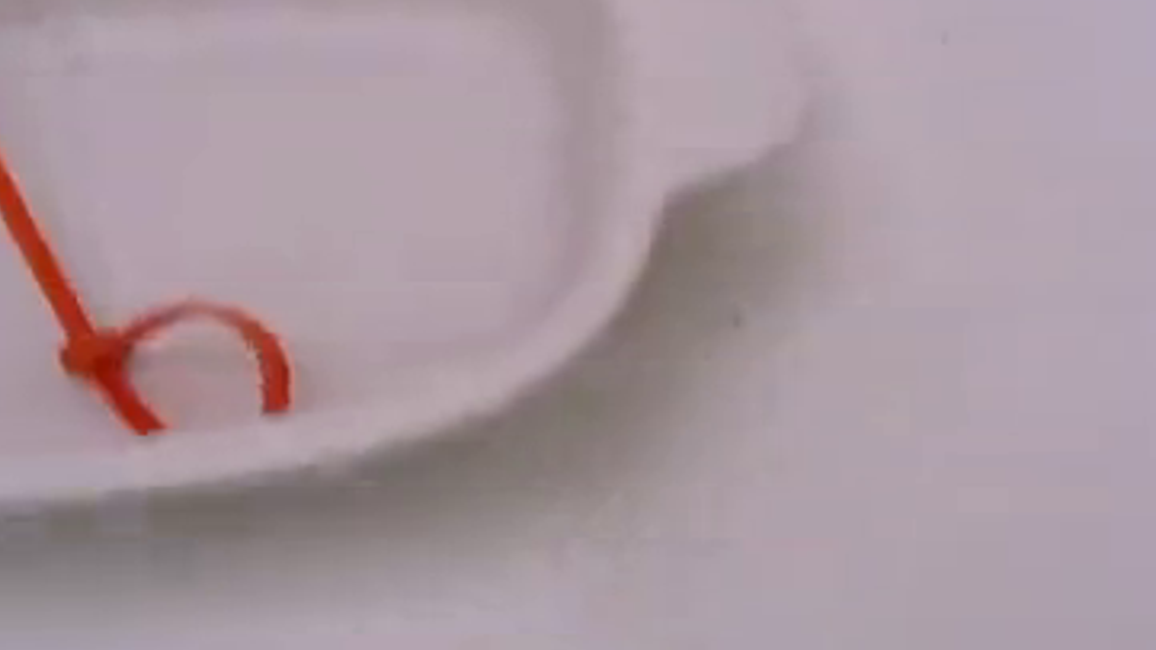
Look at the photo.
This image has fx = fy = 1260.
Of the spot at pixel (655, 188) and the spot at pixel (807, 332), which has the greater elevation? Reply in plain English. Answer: The spot at pixel (655, 188) is higher.
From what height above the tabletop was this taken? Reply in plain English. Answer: It's 19.2 centimeters up.
